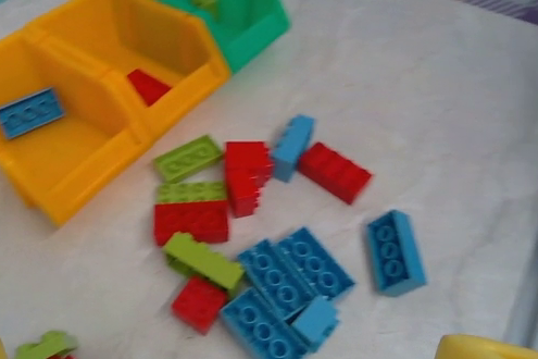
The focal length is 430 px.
Lengthwise, the small green brick located at [197, 155] comes in at around 7 cm.
The distance from the camera to the small green brick located at [197, 155] is 42 cm.
The z-distance from the camera to the blue brick located at [272, 343] is 30 cm.
